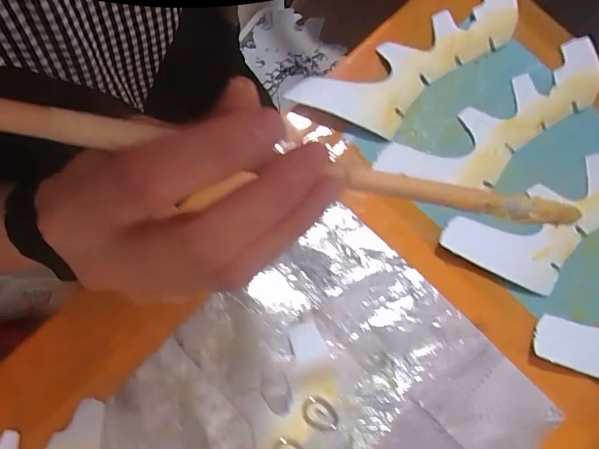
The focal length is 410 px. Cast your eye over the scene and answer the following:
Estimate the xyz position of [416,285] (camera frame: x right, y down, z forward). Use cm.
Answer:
(8.6, 4.6, 31.2)

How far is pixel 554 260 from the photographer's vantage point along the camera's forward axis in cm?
32.4

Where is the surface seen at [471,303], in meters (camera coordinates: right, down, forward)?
(0.125, 0.060, 0.312)

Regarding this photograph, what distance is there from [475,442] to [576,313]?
12.2 centimetres

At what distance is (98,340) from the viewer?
27.2cm

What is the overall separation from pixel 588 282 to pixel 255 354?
262mm

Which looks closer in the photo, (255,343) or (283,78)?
(255,343)

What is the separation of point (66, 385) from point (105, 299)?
2.52 inches

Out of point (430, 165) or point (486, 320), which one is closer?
point (486, 320)

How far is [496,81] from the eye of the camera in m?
0.361

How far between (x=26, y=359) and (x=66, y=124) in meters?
0.239

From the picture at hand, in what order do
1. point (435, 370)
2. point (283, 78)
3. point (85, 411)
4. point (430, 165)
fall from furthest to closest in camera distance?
point (283, 78) → point (430, 165) → point (435, 370) → point (85, 411)

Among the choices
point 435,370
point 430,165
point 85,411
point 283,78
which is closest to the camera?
point 85,411

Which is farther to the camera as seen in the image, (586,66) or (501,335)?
(586,66)

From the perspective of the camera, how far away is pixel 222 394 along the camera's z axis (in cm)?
27.9

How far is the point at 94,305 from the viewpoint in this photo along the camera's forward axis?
0.277m

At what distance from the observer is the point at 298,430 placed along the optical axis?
275 mm

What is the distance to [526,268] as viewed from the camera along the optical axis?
0.317 m

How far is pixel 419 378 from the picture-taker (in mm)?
296

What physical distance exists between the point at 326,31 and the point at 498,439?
0.831 m

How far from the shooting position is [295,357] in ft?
0.946

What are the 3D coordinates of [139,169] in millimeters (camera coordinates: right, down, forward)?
(-46, -15, 113)
